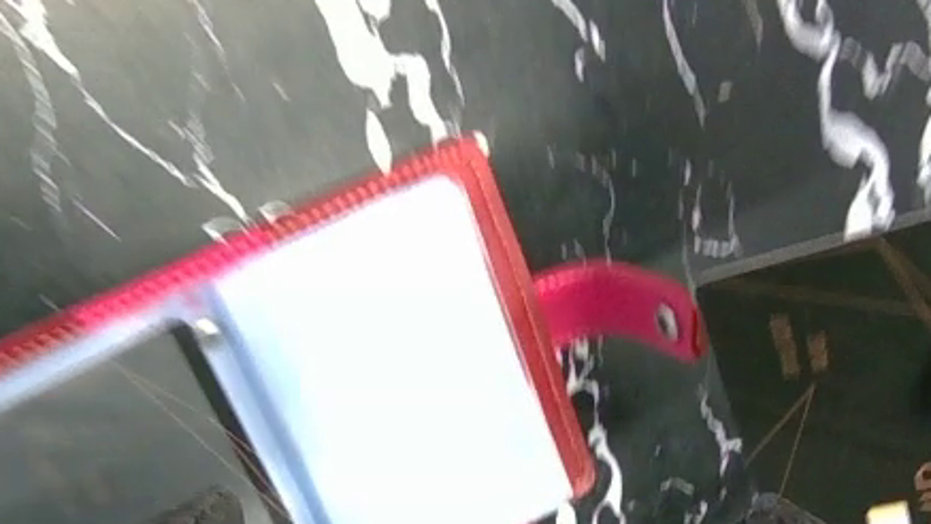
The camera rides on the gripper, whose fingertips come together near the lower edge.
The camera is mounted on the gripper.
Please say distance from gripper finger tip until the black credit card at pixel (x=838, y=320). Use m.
about 0.085 meters
